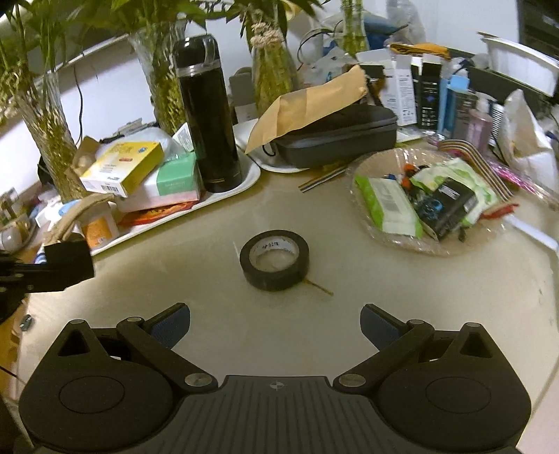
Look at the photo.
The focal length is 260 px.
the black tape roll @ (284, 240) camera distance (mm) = 285
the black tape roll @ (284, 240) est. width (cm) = 7.1
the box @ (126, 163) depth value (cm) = 32.2
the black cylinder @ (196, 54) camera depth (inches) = 9.9
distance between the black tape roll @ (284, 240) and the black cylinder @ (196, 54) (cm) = 25.6
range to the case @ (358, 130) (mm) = 348
